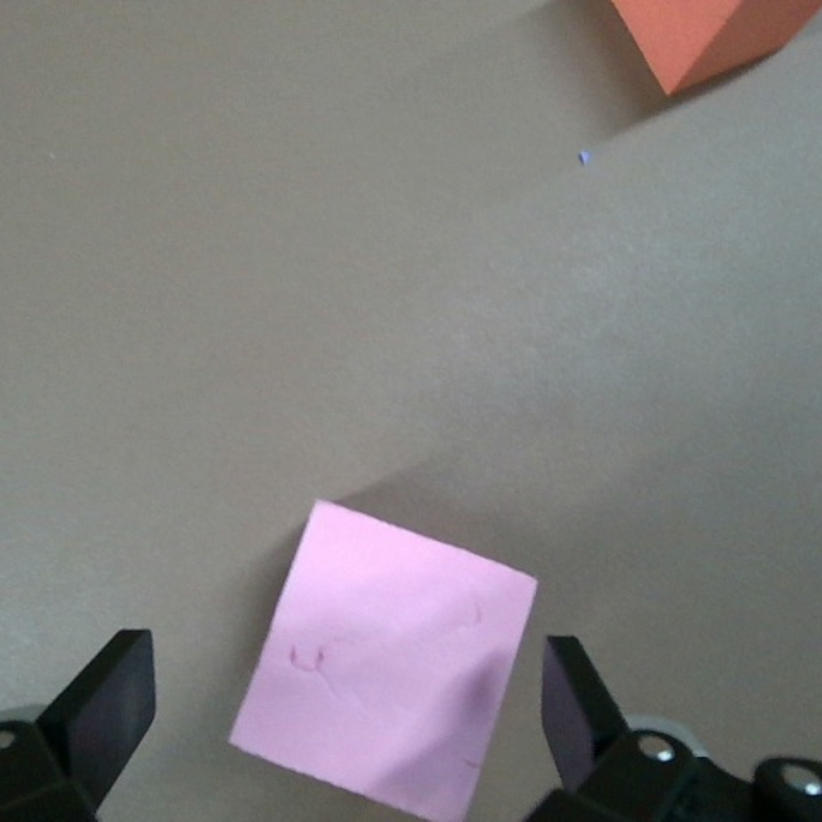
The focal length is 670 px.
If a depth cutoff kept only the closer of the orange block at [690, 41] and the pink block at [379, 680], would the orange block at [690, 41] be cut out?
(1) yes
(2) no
1

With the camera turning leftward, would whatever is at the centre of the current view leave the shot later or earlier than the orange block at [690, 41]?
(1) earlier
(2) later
2

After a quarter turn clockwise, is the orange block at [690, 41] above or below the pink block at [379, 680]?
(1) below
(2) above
1

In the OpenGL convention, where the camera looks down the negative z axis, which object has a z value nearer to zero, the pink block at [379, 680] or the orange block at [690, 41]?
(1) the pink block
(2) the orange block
1

